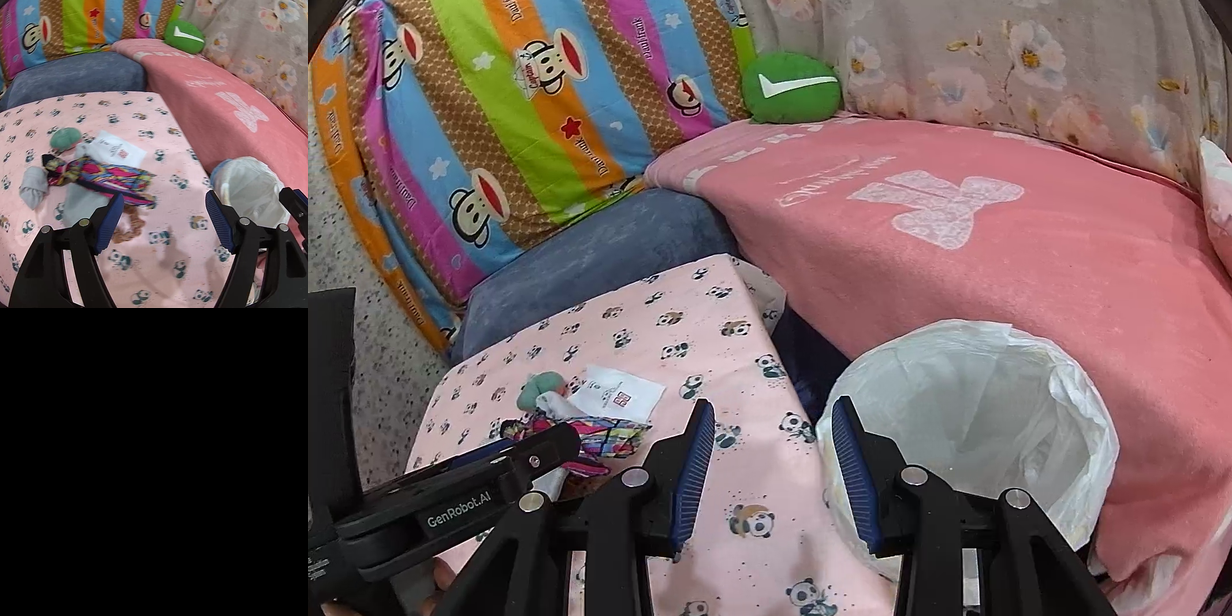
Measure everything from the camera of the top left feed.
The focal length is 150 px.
I'd like the distance from the camera to the panda-print cloth at pixel column 154, row 123. (in centimeters) Return JSON.
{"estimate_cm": 37.6}
Tell me the distance between the camera and the pink blanket at pixel column 234, row 106. (in centimeters) Return JSON.
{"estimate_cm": 46.6}
Compute the depth of point column 144, row 31 in camera coordinates. (in centimeters) Return JSON.
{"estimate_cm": 81.0}
